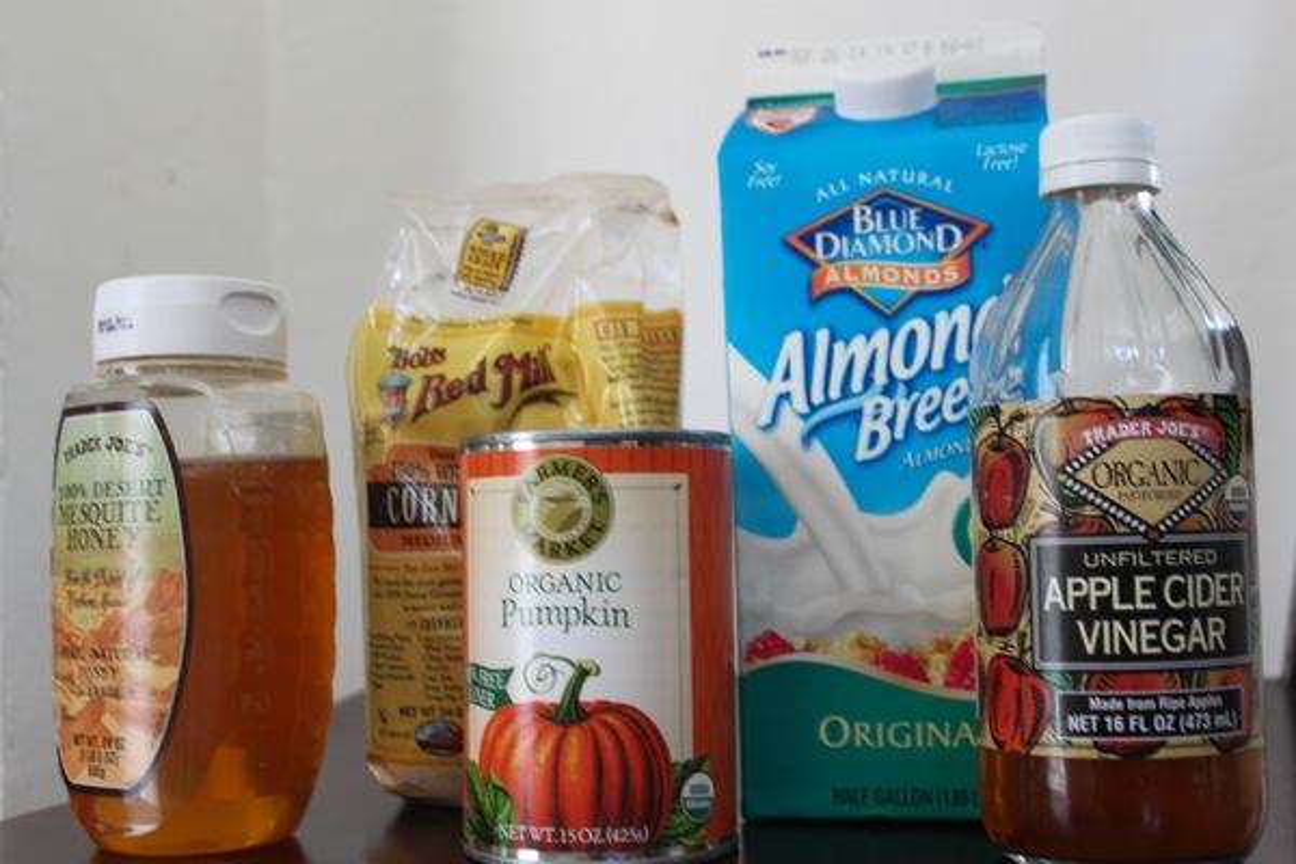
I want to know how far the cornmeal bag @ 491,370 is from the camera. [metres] I'd say 0.687 metres.
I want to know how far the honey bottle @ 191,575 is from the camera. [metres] I'd say 0.621 metres.
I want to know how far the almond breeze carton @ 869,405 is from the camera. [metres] I'd say 0.646 metres.
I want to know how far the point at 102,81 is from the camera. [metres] I'd say 0.867 metres.
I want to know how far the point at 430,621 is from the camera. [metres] I'd say 0.686 metres.
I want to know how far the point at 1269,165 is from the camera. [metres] I'd say 0.851 metres.
